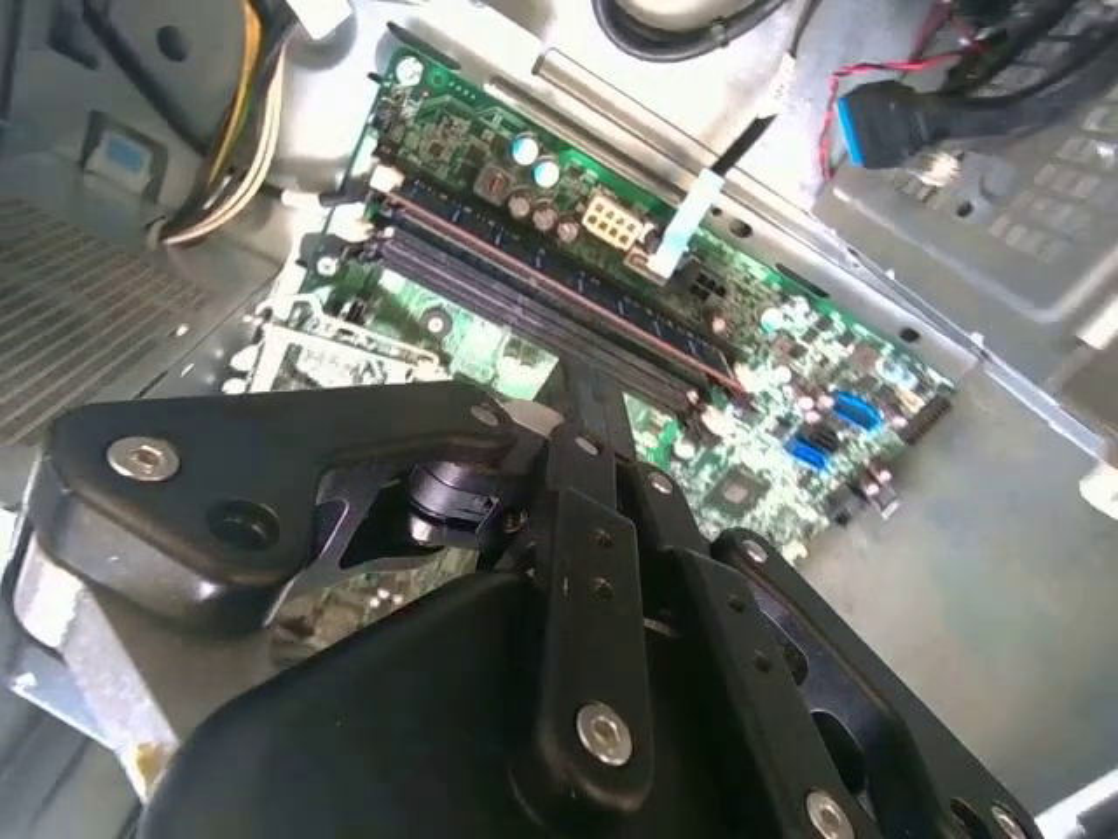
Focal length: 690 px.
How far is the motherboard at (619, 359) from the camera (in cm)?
26.6
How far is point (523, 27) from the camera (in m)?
0.223
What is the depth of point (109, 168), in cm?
23.9
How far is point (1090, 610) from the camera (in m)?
0.199
